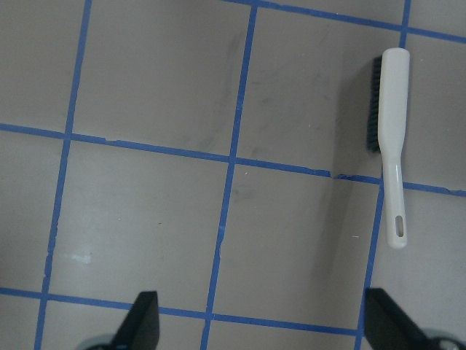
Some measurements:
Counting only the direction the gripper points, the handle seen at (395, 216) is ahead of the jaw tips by 11.5 inches.
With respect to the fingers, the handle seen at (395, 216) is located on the right.
